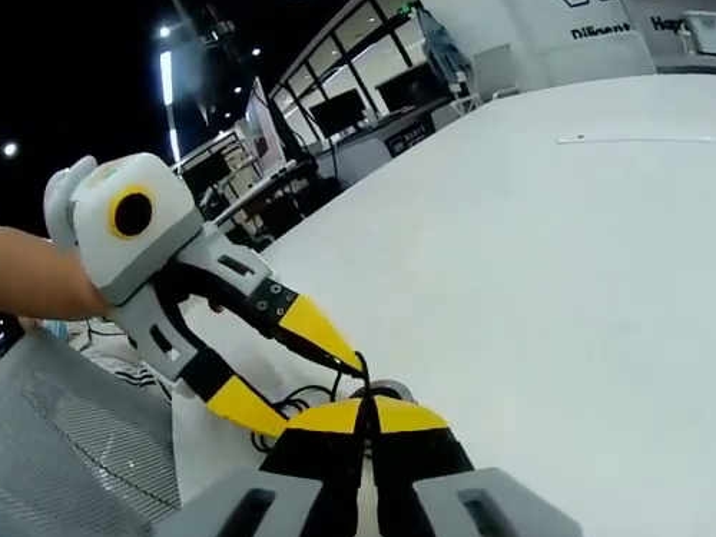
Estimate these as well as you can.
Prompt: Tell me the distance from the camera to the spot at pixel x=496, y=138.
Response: ~494 mm.

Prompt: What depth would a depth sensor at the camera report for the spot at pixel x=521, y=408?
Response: ~117 mm.

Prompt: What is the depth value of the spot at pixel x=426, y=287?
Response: ~241 mm.

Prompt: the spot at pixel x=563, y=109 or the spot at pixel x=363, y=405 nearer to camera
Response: The spot at pixel x=363, y=405.

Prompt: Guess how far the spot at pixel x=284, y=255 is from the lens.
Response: ~505 mm.

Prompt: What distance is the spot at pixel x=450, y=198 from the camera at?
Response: ~364 mm.

